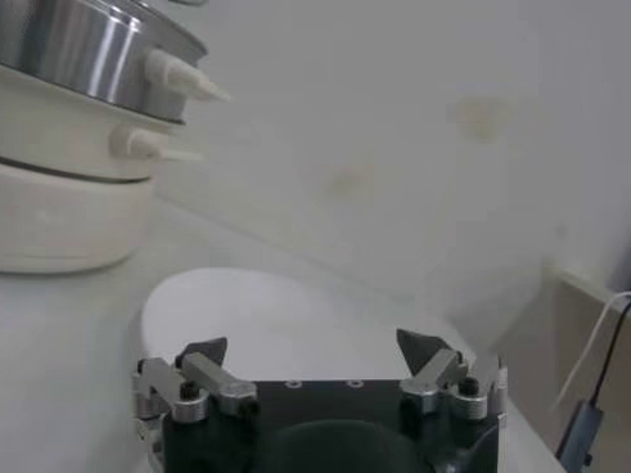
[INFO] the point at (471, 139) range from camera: 0.695 meters
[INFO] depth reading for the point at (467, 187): 0.709 meters
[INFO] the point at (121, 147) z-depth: 0.318 meters
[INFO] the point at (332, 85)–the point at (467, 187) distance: 0.274 meters
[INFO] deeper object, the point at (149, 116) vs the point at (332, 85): the point at (332, 85)
